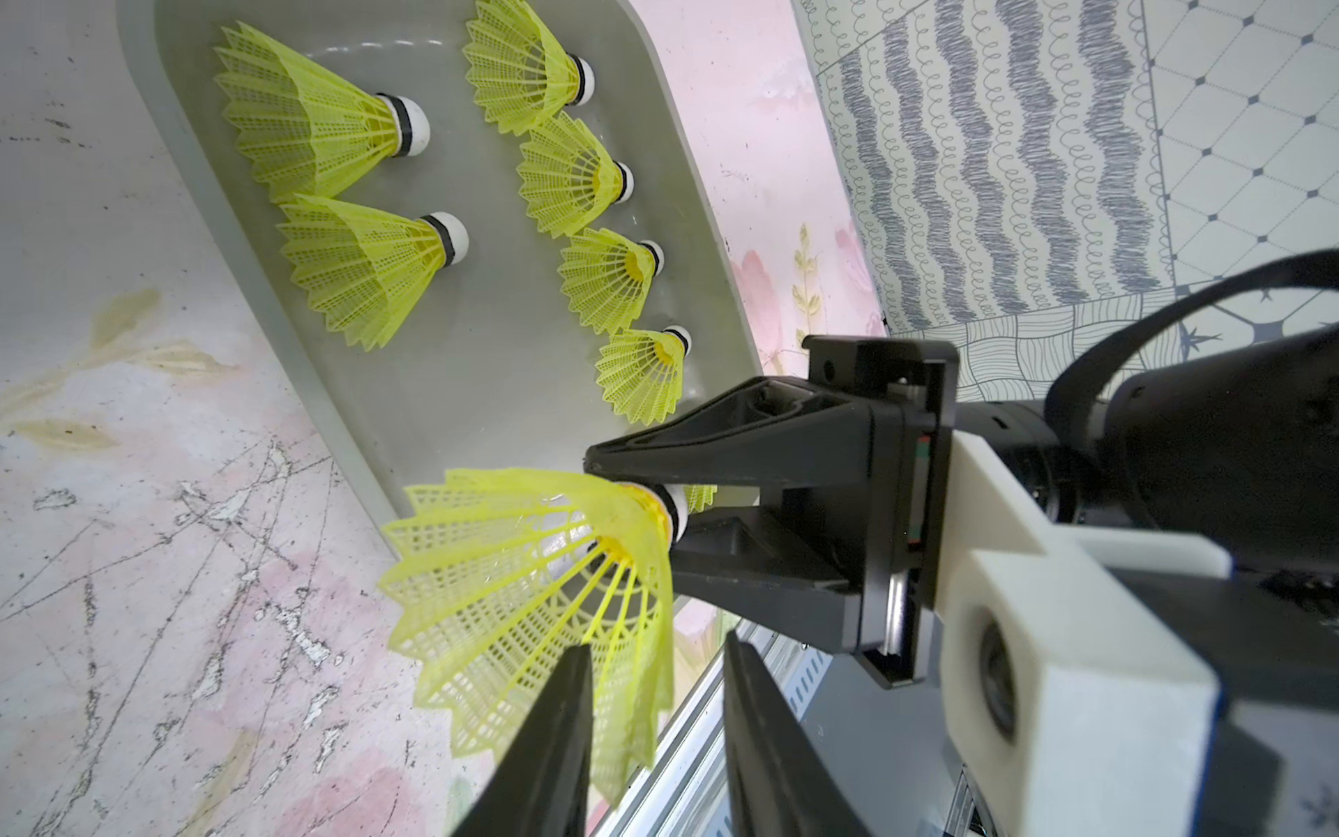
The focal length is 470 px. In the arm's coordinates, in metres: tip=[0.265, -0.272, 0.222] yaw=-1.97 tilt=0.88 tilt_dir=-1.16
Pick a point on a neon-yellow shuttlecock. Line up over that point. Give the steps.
Neon-yellow shuttlecock: at (318, 132)
Spot straight below the gripper: (547, 615)
Gap right in the image ~ -0.059 m
Gap up in the image ~ 0.165 m
Image right, in the arm's axes = (cos(yaw), sin(yaw)) = (cos(-1.97), sin(-1.97)) = (-0.389, -0.921)
Image up, in the arm's axes = (-sin(yaw), cos(yaw)) = (0.921, -0.389)
Move = gap right * image right + gap up * image up = -0.059 * (-0.389, -0.921) + 0.165 * (0.921, -0.389) = (0.175, -0.010) m
Goal = tip + move = (0.265, -0.272) + (0.175, -0.010) = (0.440, -0.282) m
Length of the move = sqrt(0.175**2 + (-0.010)**2) = 0.175 m
Lined up to begin with (within 0.02 m)? 0.175 >= 0.02, so no
